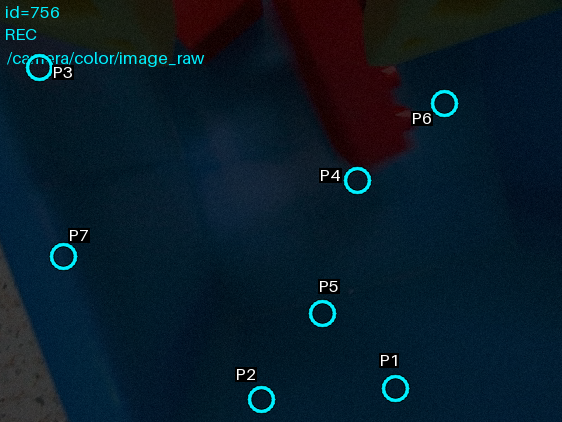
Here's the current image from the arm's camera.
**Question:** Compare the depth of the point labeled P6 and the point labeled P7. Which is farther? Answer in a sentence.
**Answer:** The point labeled P6 is the more distant one.

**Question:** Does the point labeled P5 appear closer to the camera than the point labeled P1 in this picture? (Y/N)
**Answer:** N

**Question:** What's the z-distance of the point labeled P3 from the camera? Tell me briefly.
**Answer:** 3.3 inches from the camera.

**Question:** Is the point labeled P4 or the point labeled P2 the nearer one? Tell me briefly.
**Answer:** the point labeled P2

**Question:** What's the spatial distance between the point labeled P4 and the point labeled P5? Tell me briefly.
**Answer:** Roughly 2.2 inches.

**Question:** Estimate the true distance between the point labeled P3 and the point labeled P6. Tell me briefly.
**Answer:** 5.8 inches or so.

